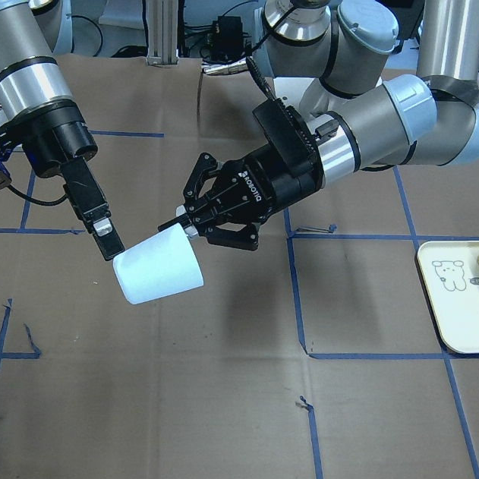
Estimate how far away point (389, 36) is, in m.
0.929
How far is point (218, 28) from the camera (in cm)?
224.7
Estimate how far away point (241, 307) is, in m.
0.901
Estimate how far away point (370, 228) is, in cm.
99.7
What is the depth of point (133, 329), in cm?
87.1
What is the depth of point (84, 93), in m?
1.147
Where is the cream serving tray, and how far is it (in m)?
(474, 307), 0.923 m
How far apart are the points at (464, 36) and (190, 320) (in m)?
0.552
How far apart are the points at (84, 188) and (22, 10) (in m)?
0.208
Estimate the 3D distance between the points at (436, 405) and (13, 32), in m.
0.780
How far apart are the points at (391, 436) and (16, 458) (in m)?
0.560
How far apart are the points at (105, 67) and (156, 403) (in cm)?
77.4
